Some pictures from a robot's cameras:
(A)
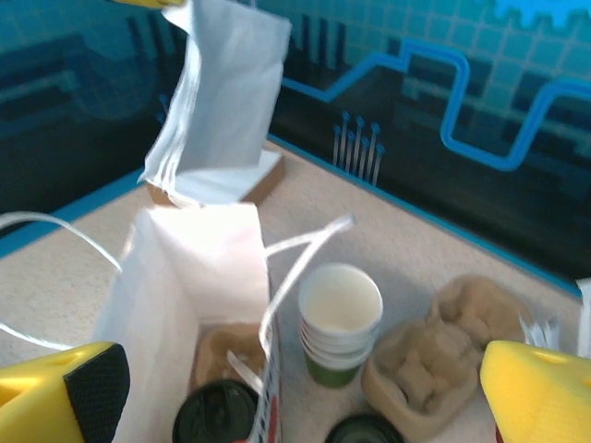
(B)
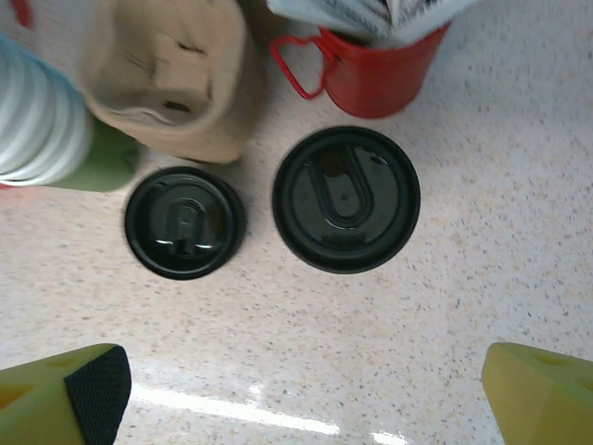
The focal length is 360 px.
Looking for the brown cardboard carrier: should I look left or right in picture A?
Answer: right
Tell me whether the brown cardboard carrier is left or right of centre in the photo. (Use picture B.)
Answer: left
